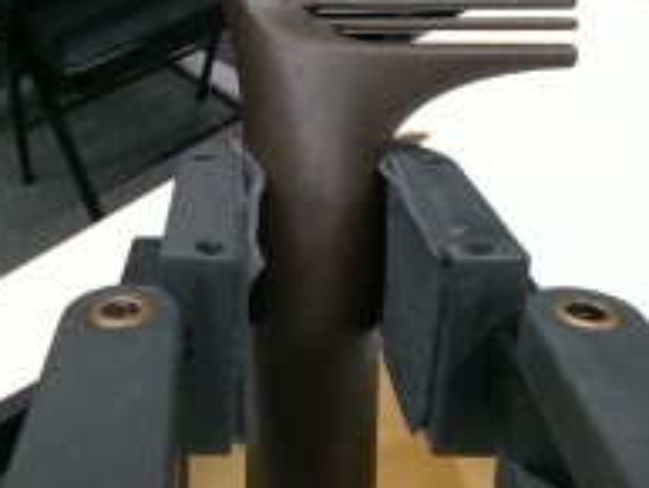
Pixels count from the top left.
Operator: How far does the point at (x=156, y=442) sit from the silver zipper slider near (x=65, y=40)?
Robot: I can't find the silver zipper slider in this picture.
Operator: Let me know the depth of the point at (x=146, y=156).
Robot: about 1459 millimetres
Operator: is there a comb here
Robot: yes
